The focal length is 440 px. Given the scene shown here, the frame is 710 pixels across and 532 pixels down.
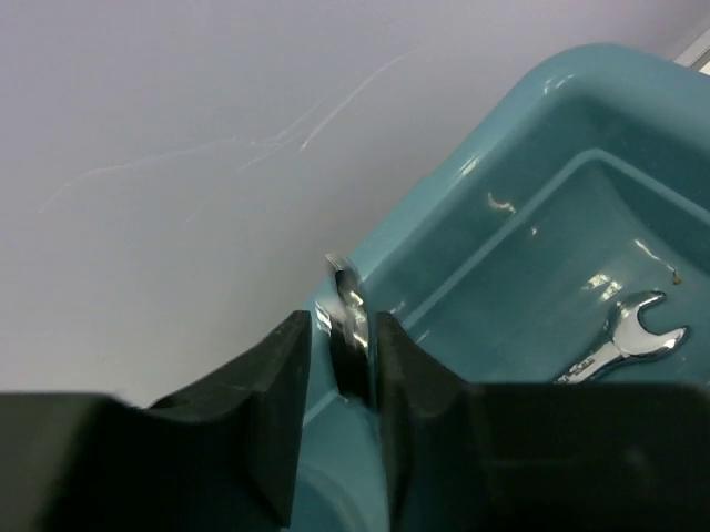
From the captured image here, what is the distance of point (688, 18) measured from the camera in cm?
24.6

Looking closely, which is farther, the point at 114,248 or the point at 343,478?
the point at 343,478

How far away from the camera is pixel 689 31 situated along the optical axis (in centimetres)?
24.9

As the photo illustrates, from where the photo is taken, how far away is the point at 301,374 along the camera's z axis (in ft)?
0.413

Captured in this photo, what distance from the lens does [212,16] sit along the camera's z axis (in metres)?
0.163

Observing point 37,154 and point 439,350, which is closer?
point 37,154

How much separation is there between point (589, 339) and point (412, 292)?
0.091 m

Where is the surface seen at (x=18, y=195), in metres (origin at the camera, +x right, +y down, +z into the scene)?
(-0.142, -0.032, 0.179)

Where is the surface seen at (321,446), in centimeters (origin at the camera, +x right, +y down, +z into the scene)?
(-2.2, 10.4, 25.8)

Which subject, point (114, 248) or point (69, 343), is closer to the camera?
point (114, 248)

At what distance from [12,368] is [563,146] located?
0.994ft

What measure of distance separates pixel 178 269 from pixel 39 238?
0.063 m

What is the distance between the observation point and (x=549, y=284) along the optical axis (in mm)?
222

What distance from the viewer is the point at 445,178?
191 mm

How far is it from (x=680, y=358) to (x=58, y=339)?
30.9cm

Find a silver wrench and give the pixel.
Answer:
(348, 302)

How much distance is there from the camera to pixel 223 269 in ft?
0.802

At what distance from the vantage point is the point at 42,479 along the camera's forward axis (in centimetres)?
3.0
